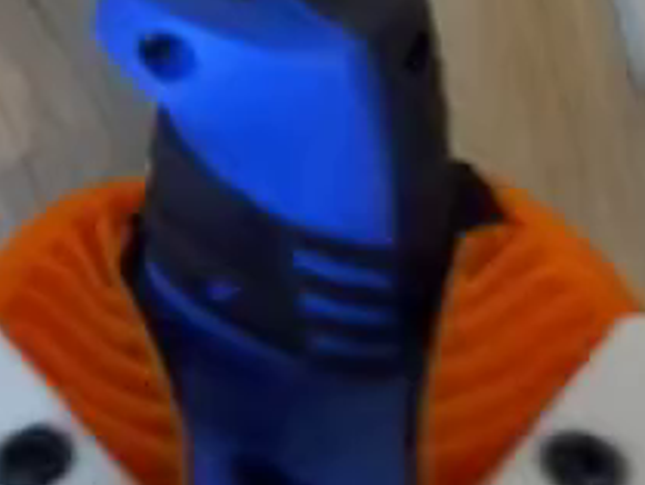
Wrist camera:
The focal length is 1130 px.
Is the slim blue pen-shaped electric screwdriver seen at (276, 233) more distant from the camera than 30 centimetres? Nope
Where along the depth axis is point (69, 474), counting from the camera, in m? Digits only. 0.114
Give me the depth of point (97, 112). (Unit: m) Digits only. 0.242
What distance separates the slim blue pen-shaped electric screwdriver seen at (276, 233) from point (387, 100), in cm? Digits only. 2.4
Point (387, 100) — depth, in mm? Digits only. 145
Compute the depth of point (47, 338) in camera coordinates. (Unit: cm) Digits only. 13.6
